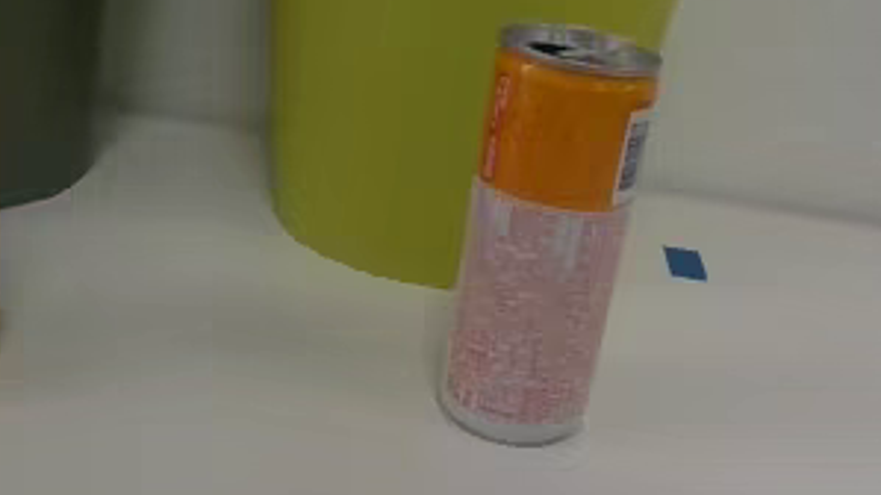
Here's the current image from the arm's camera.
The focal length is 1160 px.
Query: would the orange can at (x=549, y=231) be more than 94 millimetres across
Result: No.
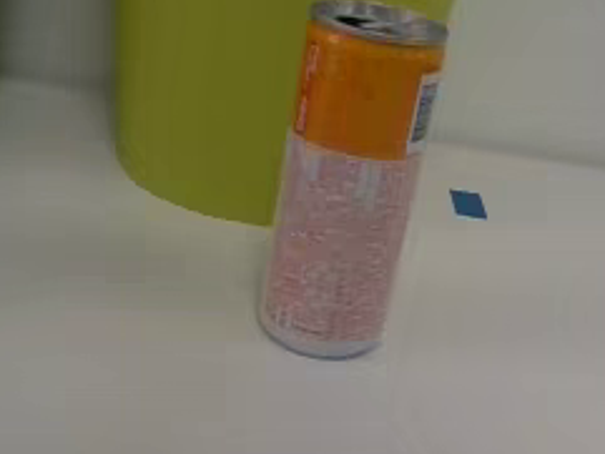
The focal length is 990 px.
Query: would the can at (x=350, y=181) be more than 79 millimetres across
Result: No.
